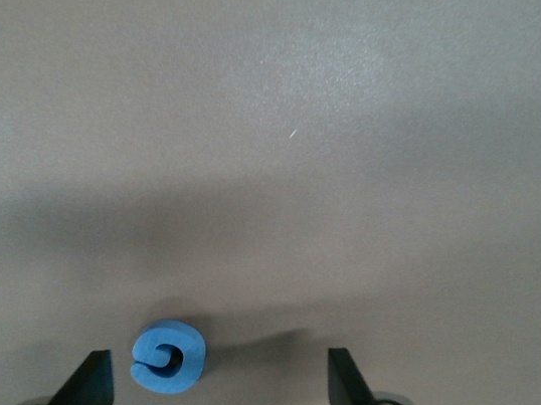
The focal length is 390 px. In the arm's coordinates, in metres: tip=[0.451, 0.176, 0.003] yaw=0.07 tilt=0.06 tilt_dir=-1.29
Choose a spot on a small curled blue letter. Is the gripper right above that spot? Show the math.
Small curled blue letter: at (169, 357)
Going straight down, the gripper lands at: (221, 345)
Error right in the image ≈ -0.021 m
Error up in the image ≈ -0.001 m
Image right, in the arm's axes = (cos(yaw), sin(yaw)) = (cos(0.07), sin(0.07)) = (0.998, 0.070)
Image up, in the arm's axes = (-sin(yaw), cos(yaw)) = (-0.070, 0.998)
Move = error right × image right + error up × image up = -0.021 × (0.998, 0.070) + (-0.001) × (-0.070, 0.998) = (-0.021, -0.002) m
Target = tip + move = (0.451, 0.176) + (-0.021, -0.002) = (0.430, 0.174) m
Distance to move = √((-0.021)² + (-0.002)²) = 0.021 m
Lined up (within 0.02 m)? 0.021 ≥ 0.02, so no
